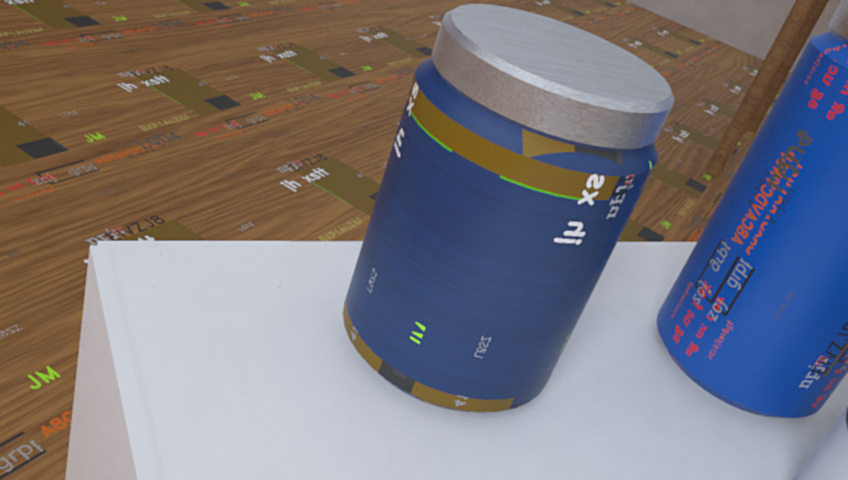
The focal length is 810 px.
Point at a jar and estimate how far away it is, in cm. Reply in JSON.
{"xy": [500, 205], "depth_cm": 22.6}
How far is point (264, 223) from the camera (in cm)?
90.5
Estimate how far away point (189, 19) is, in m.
1.358
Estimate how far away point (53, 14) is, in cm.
121.1
